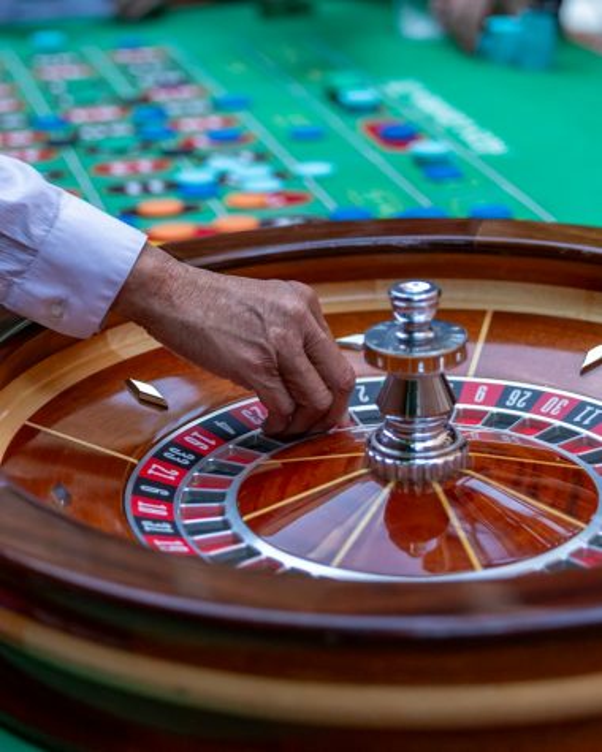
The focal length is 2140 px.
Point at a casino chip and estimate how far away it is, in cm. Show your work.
Pixel: (173, 231)
Edges: (149, 233), (197, 230)
Apparent size = sqrt((197 - 149)^2 + (233 - 230)^2) = 48 px
Physical size: about 3.9 cm
Depth = focal length * physical size / apparent size = 2140 * 3.9 / 48 = 173.9 cm
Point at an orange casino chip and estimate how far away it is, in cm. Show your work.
Pixel: (160, 208)
Edges: (137, 209), (184, 206)
Apparent size = sqrt((184 - 137)^2 + (209 - 206)^2) = 47 px
Physical size: about 4.1 cm
Depth = focal length * physical size / apparent size = 2140 * 4.1 / 47 = 186.7 cm
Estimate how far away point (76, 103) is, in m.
2.343
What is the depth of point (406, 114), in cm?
219.5
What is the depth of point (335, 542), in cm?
109.0
